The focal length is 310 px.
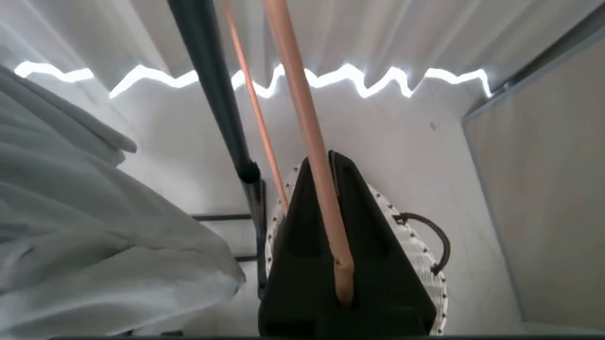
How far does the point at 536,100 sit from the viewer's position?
1016mm

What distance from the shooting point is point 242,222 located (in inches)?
42.12

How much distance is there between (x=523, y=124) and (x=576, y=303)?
58.9cm

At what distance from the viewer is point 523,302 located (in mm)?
1070

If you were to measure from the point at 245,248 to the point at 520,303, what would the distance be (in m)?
1.00

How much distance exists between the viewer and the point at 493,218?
1.18 metres

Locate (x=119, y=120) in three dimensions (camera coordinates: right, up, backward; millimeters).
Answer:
(-675, 176, -1141)

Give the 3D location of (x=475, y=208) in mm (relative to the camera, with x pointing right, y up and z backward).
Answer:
(690, -161, -1191)

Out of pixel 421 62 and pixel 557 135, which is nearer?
pixel 557 135

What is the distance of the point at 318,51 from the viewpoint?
44.17 inches

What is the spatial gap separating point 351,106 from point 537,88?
0.64m

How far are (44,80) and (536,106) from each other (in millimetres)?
1771

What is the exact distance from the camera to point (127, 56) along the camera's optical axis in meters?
1.07

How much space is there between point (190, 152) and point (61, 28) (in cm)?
51.8

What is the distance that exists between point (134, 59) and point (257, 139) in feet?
1.70

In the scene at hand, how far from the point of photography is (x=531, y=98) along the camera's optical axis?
103.4 centimetres

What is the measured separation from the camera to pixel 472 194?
121.1 cm

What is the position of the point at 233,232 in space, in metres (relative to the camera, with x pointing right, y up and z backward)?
(-0.227, -0.225, -1.055)

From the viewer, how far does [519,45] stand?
42.88 inches

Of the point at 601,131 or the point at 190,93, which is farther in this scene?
the point at 190,93
